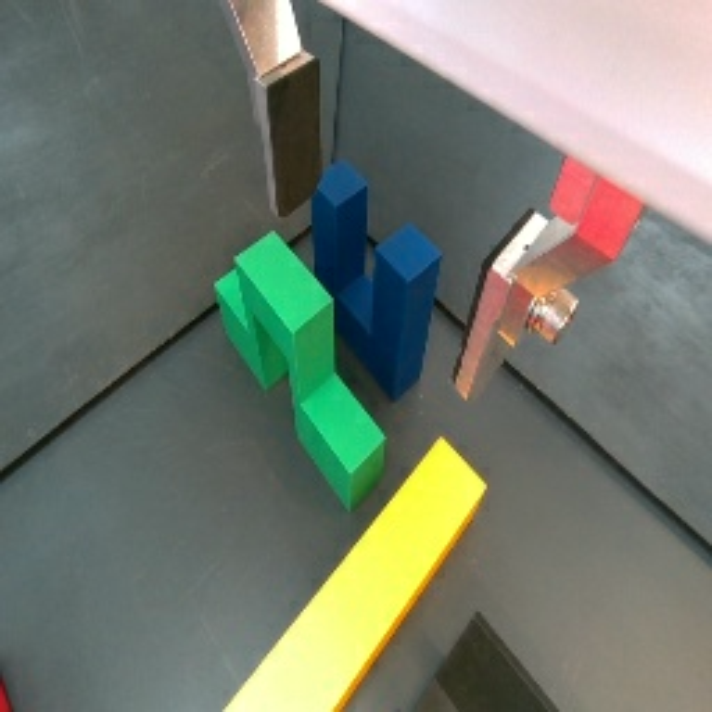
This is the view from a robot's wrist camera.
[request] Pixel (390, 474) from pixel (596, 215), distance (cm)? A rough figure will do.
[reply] 24 centimeters
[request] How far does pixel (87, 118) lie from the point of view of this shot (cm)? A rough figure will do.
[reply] 32 centimeters
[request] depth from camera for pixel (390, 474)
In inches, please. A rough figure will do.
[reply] 12 inches
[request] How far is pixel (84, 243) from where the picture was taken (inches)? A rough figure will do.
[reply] 13 inches
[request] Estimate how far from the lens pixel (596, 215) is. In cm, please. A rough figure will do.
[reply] 9 centimeters
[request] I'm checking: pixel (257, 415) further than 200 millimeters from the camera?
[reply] Yes
